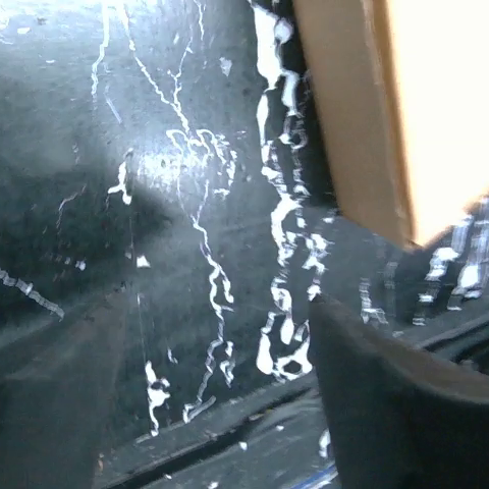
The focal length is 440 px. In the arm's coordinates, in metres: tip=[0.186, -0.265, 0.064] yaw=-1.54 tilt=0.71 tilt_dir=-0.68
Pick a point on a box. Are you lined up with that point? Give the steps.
Box: pixel (434, 68)
Spot straight below the gripper: (158, 254)
Gap right in the image ≈ 0.088 m
Gap up in the image ≈ 0.074 m
Image right, in the arm's axes = (cos(yaw), sin(yaw)) = (cos(-1.54), sin(-1.54)) = (0.031, -1.000)
Image up, in the arm's axes = (-sin(yaw), cos(yaw)) = (1.000, 0.031)
Move = gap right × image right + gap up × image up = 0.088 × (0.031, -1.000) + 0.074 × (1.000, 0.031) = (0.077, -0.086) m
Target = tip + move = (0.186, -0.265) + (0.077, -0.086) = (0.263, -0.351) m
Distance to move = √(0.077² + (-0.086)²) = 0.115 m
Lined up (within 0.02 m)? 0.115 ≥ 0.02, so no
